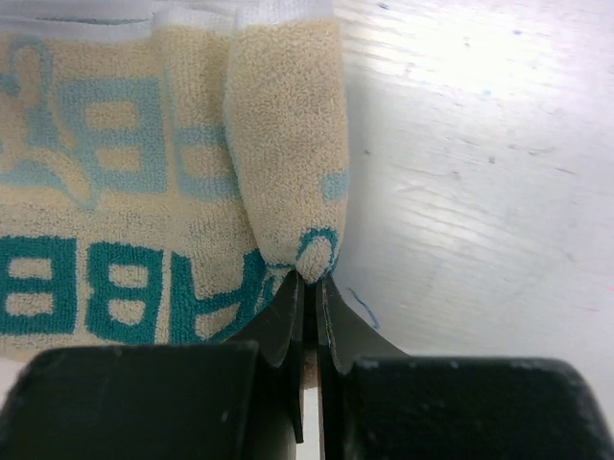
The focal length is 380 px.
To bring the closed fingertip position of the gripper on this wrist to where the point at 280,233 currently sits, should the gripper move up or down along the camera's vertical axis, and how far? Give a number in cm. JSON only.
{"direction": "up", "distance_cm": 1.9}

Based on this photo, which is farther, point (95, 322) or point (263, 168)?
point (95, 322)

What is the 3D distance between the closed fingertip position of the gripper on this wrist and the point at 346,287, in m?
0.021

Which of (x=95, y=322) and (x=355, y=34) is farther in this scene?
(x=95, y=322)

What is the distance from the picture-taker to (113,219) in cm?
14.7

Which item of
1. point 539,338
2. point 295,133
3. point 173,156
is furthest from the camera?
point 539,338

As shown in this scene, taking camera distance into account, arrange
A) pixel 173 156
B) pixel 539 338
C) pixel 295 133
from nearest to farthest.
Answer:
pixel 295 133 < pixel 173 156 < pixel 539 338

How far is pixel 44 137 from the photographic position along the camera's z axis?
14.0 cm

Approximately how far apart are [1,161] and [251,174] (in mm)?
104

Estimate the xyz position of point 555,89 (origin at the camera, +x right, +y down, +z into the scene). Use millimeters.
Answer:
(83, -51, 129)

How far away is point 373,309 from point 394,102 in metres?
0.086

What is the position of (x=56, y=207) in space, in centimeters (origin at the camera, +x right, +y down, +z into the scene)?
(-10.2, -1.1, 14.7)

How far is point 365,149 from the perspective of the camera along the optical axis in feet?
0.466

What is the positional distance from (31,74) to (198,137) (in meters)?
0.066

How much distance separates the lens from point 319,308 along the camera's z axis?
0.105 metres

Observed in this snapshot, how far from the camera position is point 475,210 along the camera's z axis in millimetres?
146

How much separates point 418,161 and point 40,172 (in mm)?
145

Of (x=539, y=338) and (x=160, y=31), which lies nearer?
(x=160, y=31)

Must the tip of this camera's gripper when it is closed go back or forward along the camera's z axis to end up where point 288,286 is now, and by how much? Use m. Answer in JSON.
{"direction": "back", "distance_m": 0.025}

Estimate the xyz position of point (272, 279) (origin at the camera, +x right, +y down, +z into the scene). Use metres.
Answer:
(-0.016, 0.016, 0.142)

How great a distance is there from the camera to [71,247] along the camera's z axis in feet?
0.492

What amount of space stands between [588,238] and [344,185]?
0.331 feet

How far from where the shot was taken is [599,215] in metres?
0.142

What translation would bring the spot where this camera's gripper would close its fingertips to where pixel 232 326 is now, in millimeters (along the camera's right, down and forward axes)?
(-32, 18, 2)

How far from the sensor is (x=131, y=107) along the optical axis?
0.440ft

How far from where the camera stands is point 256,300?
0.150m

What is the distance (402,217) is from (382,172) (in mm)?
20
